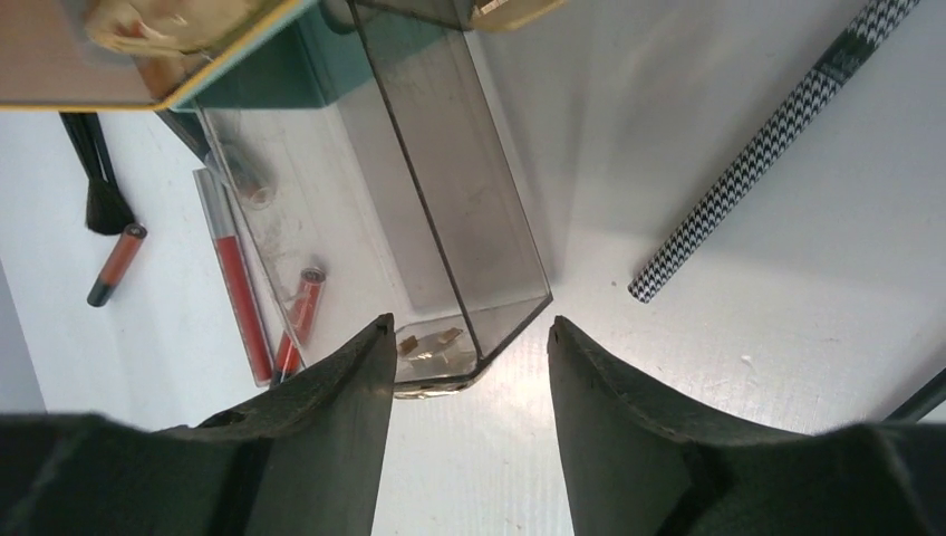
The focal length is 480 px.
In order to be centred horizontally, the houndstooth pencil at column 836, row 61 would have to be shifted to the left.
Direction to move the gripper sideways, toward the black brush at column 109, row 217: left.
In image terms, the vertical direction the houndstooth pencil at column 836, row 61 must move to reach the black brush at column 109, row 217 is down.
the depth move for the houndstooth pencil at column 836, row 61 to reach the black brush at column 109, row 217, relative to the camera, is farther
